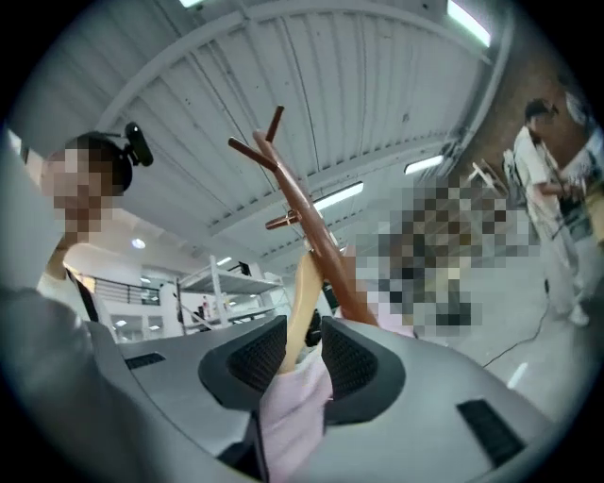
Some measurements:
- Determine whether point (263, 210) or the rack located at (297, 204) is closer to the camera.
- the rack located at (297, 204)
- Between point (316, 111) and point (249, 227), which is at greater depth?
- point (249, 227)
- Which is the more distant of point (247, 278) and point (323, 173)?
- point (323, 173)
- Distance, point (316, 111) to the rack located at (297, 204)?
- roughly 173 centimeters
- please estimate depth for point (176, 185)
- roughly 128 centimeters
- How far off is point (411, 158) from whoever took this picture?
- roughly 228 centimeters
